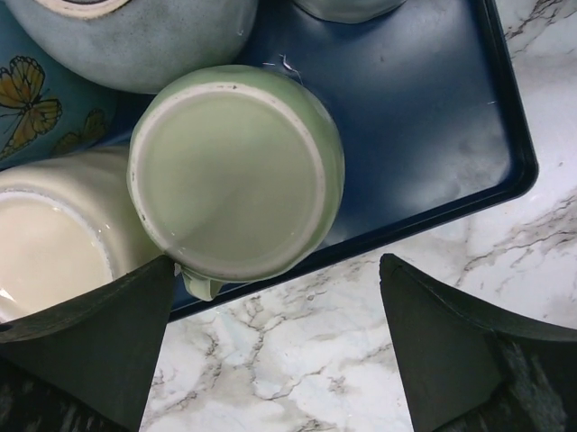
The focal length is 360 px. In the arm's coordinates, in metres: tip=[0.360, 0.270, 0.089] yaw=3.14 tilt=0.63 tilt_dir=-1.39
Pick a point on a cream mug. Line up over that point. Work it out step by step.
Cream mug: at (73, 236)
Going straight down, the gripper lands at: (276, 264)
Offset right in the image: about -0.080 m
Offset up in the image: about 0.015 m
Image right, in the arm's axes = (cos(yaw), sin(yaw)) = (cos(3.14), sin(3.14)) = (-1.000, 0.002)
Image up, in the arm's axes = (-sin(yaw), cos(yaw)) = (-0.002, -1.000)
Move = offset right * image right + offset up * image up = -0.080 * (-1.000, 0.002) + 0.015 * (-0.002, -1.000) = (0.080, -0.015) m
New position = tip + move = (0.360, 0.270) + (0.080, -0.015) = (0.440, 0.255) m
Length of the move = sqrt(0.080^2 + (-0.015)^2) = 0.081 m
Lined up before moving (within 0.02 m)? 0.081 >= 0.02, so no
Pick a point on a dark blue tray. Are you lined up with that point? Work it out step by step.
Dark blue tray: at (416, 85)
Going straight down, the gripper lands at: (276, 264)
Offset right in the image: about 0.066 m
Offset up in the image: about 0.077 m
Image right, in the arm's axes = (cos(yaw), sin(yaw)) = (cos(3.14), sin(3.14)) = (-1.000, 0.002)
Image up, in the arm's axes = (-sin(yaw), cos(yaw)) = (-0.002, -1.000)
Move = offset right * image right + offset up * image up = 0.066 * (-1.000, 0.002) + 0.077 * (-0.002, -1.000) = (-0.066, -0.077) m
New position = tip + move = (0.360, 0.270) + (-0.066, -0.077) = (0.294, 0.193) m
Length of the move = sqrt((-0.066)^2 + (-0.077)^2) = 0.101 m
Lined up (within 0.02 m)? 0.101 >= 0.02, so no
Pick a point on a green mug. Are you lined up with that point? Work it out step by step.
Green mug: at (235, 179)
Going straight down, the gripper lands at: (276, 264)
Offset right in the image: about -0.011 m
Offset up in the image: about 0.038 m
Image right, in the arm's axes = (cos(yaw), sin(yaw)) = (cos(3.14), sin(3.14)) = (-1.000, 0.002)
Image up, in the arm's axes = (-sin(yaw), cos(yaw)) = (-0.002, -1.000)
Move = offset right * image right + offset up * image up = -0.011 * (-1.000, 0.002) + 0.038 * (-0.002, -1.000) = (0.011, -0.038) m
New position = tip + move = (0.360, 0.270) + (0.011, -0.038) = (0.371, 0.232) m
Length of the move = sqrt(0.011^2 + (-0.038)^2) = 0.040 m
Lined up (within 0.02 m)? 0.040 >= 0.02, so no
